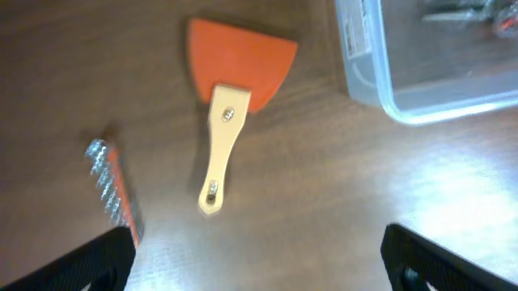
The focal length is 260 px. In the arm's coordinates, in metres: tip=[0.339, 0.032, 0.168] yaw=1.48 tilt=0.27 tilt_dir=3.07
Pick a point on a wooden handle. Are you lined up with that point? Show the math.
Wooden handle: pixel (231, 98)
Going straight down, the gripper lands at: (259, 146)
Offset right in the image ≈ -0.027 m
Offset up in the image ≈ 0.049 m
Image right, in the arm's axes = (cos(yaw), sin(yaw)) = (cos(1.48), sin(1.48)) = (0.091, 0.996)
Image up, in the arm's axes = (-sin(yaw), cos(yaw)) = (-0.996, 0.091)
Move = offset right · image right + offset up · image up = -0.027 · (0.091, 0.996) + 0.049 · (-0.996, 0.091) = (-0.051, -0.022) m
Target = tip + move = (0.339, 0.032) + (-0.051, -0.022) = (0.288, 0.010) m
Length of the move = √((-0.051)² + (-0.022)²) = 0.056 m
Lined up (within 0.02 m)? 0.056 ≥ 0.02, so no
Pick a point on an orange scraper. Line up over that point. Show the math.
Orange scraper: pixel (239, 57)
Going straight down, the gripper lands at: (259, 146)
Offset right in the image ≈ -0.019 m
Offset up in the image ≈ 0.086 m
Image right, in the arm's axes = (cos(yaw), sin(yaw)) = (cos(1.48), sin(1.48)) = (0.091, 0.996)
Image up, in the arm's axes = (-sin(yaw), cos(yaw)) = (-0.996, 0.091)
Move = offset right · image right + offset up · image up = -0.019 · (0.091, 0.996) + 0.086 · (-0.996, 0.091) = (-0.087, -0.011) m
Target = tip + move = (0.339, 0.032) + (-0.087, -0.011) = (0.252, 0.021) m
Length of the move = √((-0.087)² + (-0.011)²) = 0.088 m
Already lined up (within 0.02 m)? 0.088 ≥ 0.02, so no
